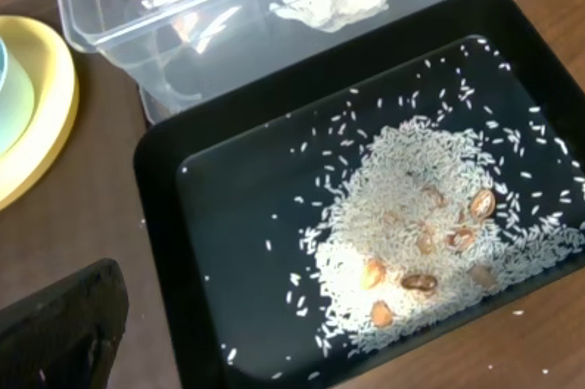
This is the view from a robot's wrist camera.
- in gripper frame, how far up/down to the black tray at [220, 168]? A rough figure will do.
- down: 9 centimeters
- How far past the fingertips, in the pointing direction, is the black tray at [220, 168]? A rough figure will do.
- ~22 centimeters
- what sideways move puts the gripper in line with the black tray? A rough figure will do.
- left: 9 centimeters
